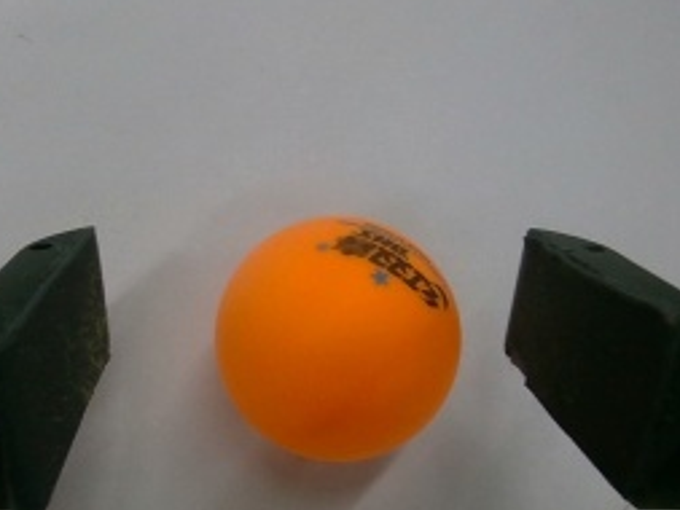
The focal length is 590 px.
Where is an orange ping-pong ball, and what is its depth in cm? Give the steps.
Location: (340, 342)
Edges: (216, 339), (460, 339)
Size in pixels = 460 - 216 = 244 px
Physical size ≈ 3.7 cm
Distance = focal length * physical size / size in pixels = 590 * 3.7 / 244 = 8.9 cm
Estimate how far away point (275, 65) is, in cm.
13.6
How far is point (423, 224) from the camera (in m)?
0.130
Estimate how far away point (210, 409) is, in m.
0.111
